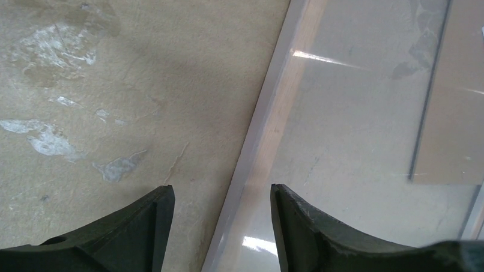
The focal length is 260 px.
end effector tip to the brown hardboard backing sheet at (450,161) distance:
274 mm
